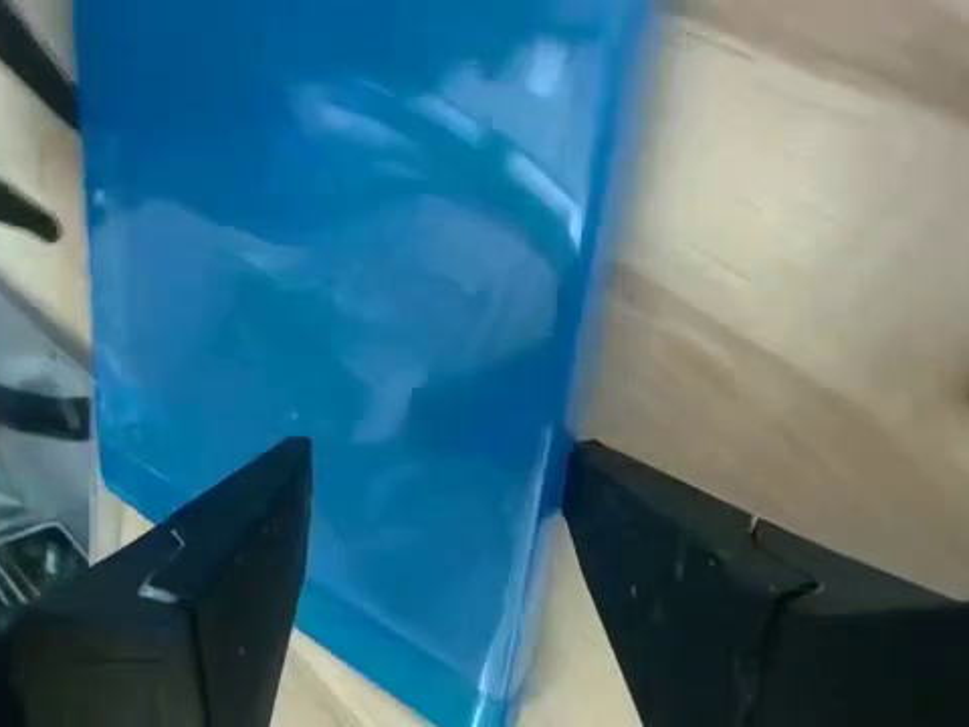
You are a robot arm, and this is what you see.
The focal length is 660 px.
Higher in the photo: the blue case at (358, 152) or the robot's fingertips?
The blue case at (358, 152).
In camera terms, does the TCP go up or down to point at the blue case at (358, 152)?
Up.
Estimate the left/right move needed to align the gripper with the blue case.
Left 1.7 cm.
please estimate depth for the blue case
12.5 cm.
